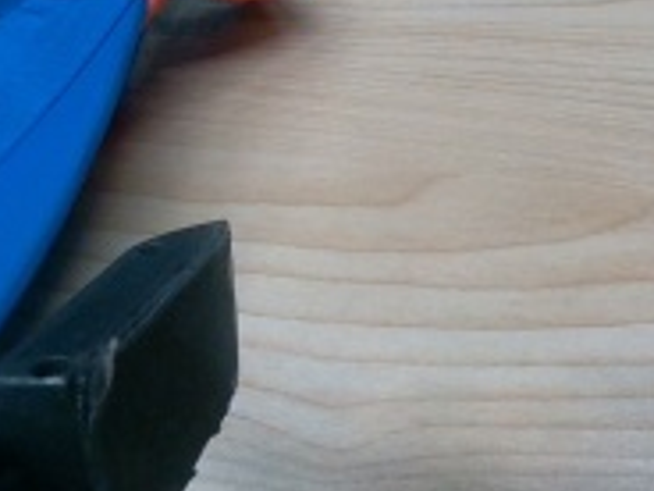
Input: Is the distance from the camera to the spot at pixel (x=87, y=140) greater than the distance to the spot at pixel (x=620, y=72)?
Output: Nope
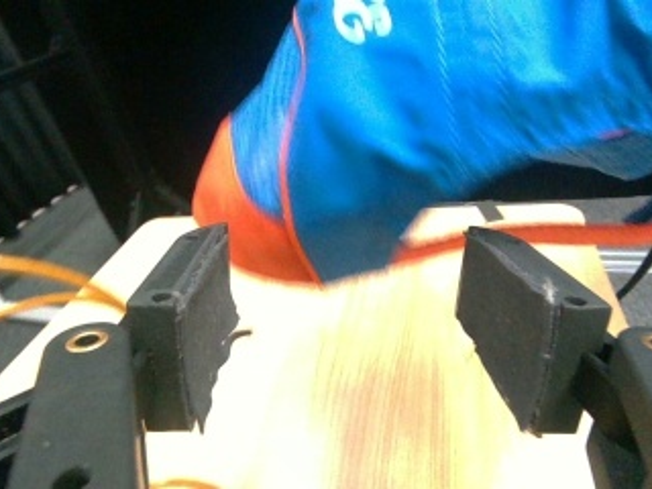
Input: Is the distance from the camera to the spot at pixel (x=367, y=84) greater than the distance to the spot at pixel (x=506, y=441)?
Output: Nope
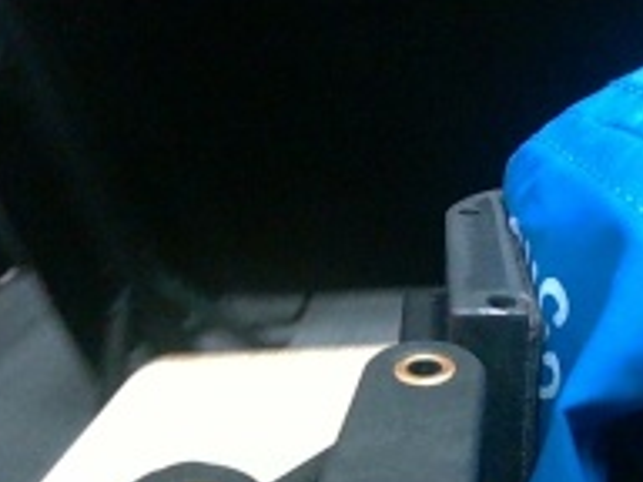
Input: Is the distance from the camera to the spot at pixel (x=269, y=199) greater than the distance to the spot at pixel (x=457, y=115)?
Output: Yep
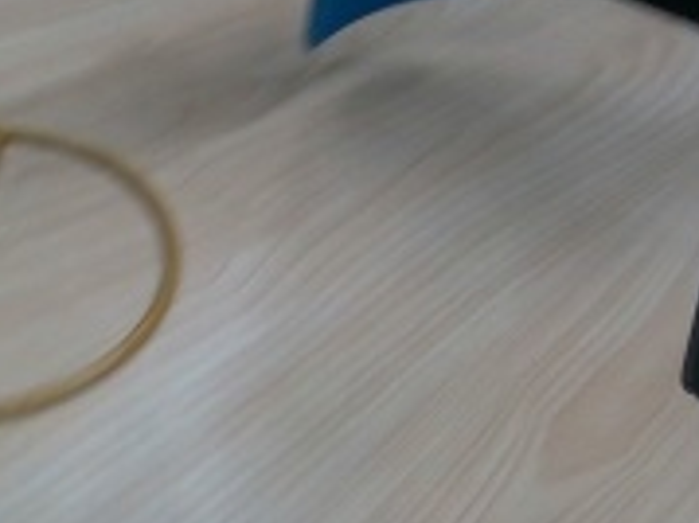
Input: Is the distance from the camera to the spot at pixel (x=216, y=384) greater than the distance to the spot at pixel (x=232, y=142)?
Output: Nope
